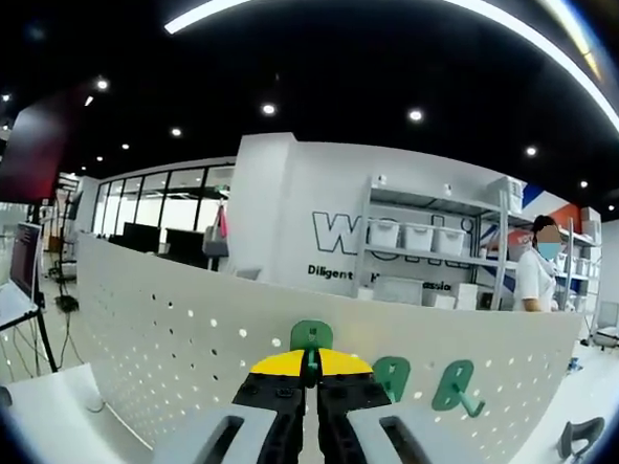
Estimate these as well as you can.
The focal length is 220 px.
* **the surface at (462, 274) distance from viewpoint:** 2153 millimetres
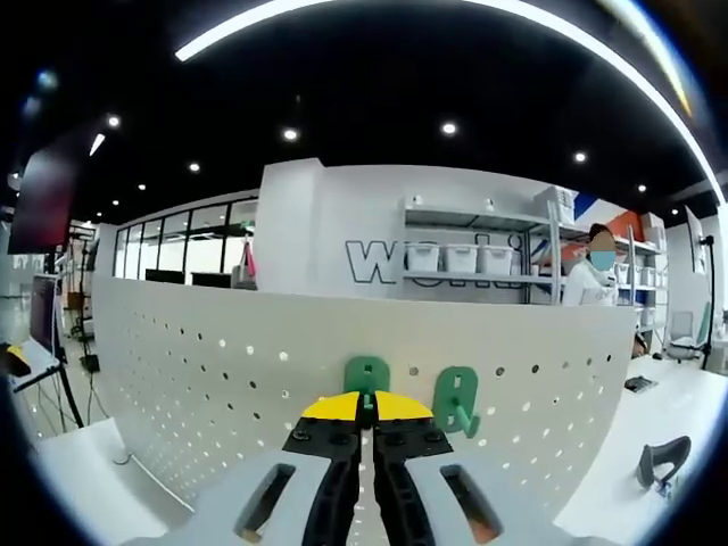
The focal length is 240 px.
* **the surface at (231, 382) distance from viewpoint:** 142 millimetres
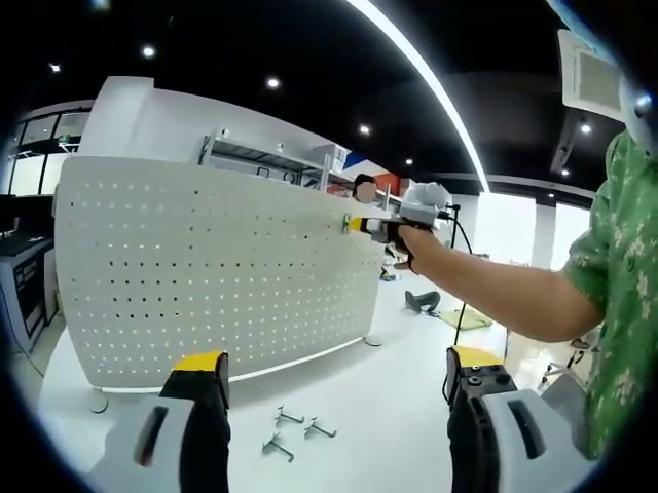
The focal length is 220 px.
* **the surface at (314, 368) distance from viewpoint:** 429 millimetres
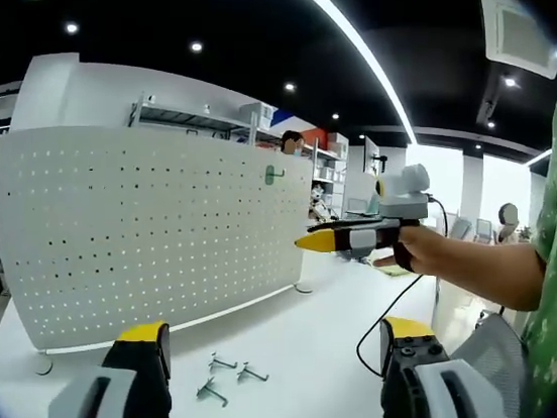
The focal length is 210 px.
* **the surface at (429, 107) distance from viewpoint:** 3013 millimetres
